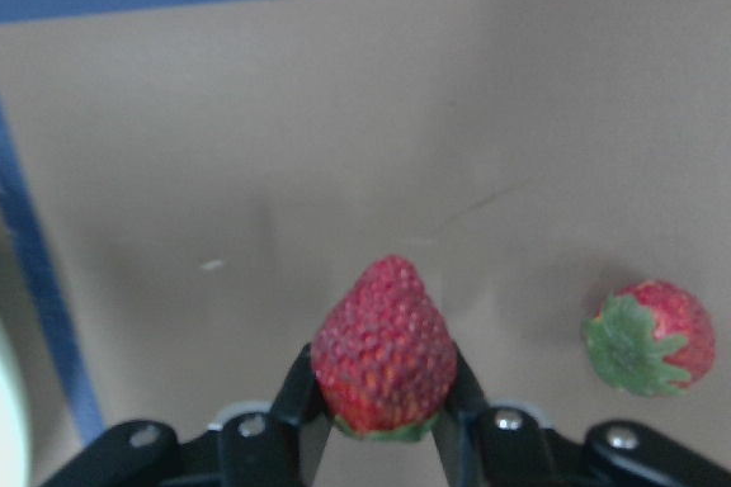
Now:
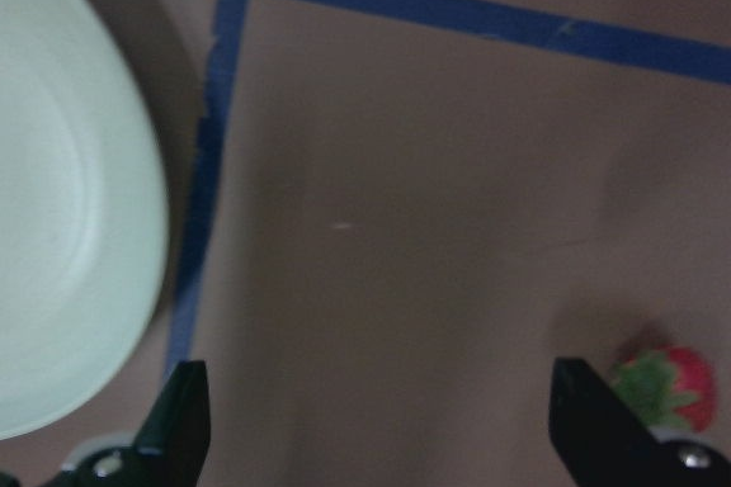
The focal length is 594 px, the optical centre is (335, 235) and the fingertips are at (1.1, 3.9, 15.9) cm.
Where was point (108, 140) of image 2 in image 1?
out of view
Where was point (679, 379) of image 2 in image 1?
[658, 323]
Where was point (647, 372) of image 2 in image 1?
[619, 324]
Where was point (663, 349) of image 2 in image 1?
[628, 292]
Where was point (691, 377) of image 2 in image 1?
[670, 317]
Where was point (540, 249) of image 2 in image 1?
[448, 221]
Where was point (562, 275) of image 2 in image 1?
[487, 242]
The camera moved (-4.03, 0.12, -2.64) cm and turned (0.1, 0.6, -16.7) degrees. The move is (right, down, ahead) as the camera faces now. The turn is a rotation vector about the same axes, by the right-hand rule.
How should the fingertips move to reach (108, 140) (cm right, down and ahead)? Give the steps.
Same point in image 1: out of view, so can't triangulate
Depth ~ 19.3 cm
Right of the camera = (x - centre x) * depth / focal length = (108 - 335) * 19.3 / 594 = -7.4 cm
Down from the camera = (y - centre y) * depth / focal length = (140 - 235) * 19.3 / 594 = -3.1 cm
Offset = (right, down, depth) - fingertips = (-7.4, -3.1, 19.3) - (1.1, 3.9, 15.9) = (-8.5, -7.0, 3.4) cm
Would the fingertips close on that exact spot? no
